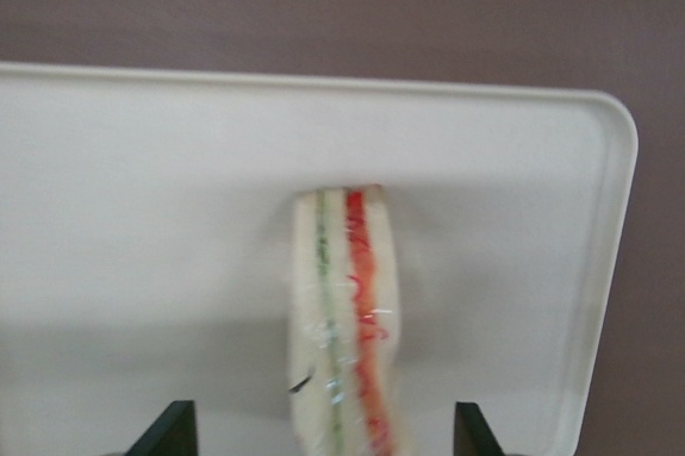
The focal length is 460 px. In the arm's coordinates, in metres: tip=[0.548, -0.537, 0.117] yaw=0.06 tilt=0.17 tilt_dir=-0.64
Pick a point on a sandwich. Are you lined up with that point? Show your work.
Sandwich: at (342, 351)
Going straight down, the gripper lands at: (320, 341)
Offset right in the picture ≈ 0.010 m
Offset up in the picture ≈ -0.005 m
Picture right, in the arm's axes = (cos(yaw), sin(yaw)) = (cos(0.06), sin(0.06)) = (0.998, 0.060)
Picture up, in the arm's axes = (-sin(yaw), cos(yaw)) = (-0.060, 0.998)
Move = offset right × picture right + offset up × picture up = 0.010 × (0.998, 0.060) + (-0.005) × (-0.060, 0.998) = (0.010, -0.004) m
New position = tip + move = (0.548, -0.537) + (0.010, -0.004) = (0.558, -0.541) m
Distance to move = √(0.010² + (-0.004)²) = 0.011 m
Lined up (within 0.02 m)? 0.011 < 0.02, so yes
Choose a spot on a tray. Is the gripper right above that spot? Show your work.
Tray: at (98, 161)
Going straight down, the gripper lands at: (320, 341)
Offset right in the picture ≈ -0.108 m
Offset up in the picture ≈ 0.082 m
Picture right, in the arm's axes = (cos(yaw), sin(yaw)) = (cos(0.06), sin(0.06)) = (0.998, 0.060)
Picture up, in the arm's axes = (-sin(yaw), cos(yaw)) = (-0.060, 0.998)
Move = offset right × picture right + offset up × picture up = -0.108 × (0.998, 0.060) + 0.082 × (-0.060, 0.998) = (-0.113, 0.075) m
New position = tip + move = (0.548, -0.537) + (-0.113, 0.075) = (0.435, -0.462) m
Distance to move = √((-0.113)² + 0.075²) = 0.136 m
Lined up (within 0.02 m)? 0.136 ≥ 0.02, so no
